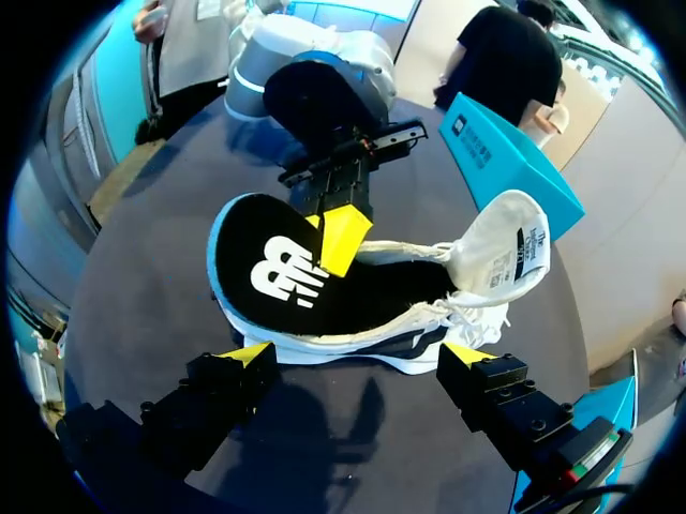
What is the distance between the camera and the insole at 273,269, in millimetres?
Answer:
99 millimetres
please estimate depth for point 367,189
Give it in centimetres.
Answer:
14.4 centimetres
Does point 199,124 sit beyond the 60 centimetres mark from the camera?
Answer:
nope
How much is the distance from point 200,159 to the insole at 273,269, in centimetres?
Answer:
33.1 centimetres
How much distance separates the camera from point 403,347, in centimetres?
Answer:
15.8 centimetres
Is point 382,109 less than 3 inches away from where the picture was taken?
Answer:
nope
